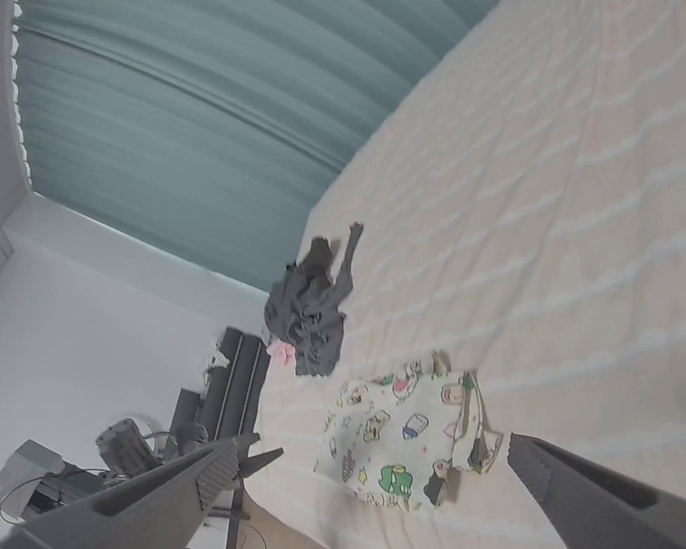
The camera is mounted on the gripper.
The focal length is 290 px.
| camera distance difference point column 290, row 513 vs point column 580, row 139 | 0.25 meters |
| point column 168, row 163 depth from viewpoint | 1.77 meters |
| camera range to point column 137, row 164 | 1.77 meters |
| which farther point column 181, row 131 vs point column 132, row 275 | Point column 132, row 275 |
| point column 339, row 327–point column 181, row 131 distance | 1.66 meters |
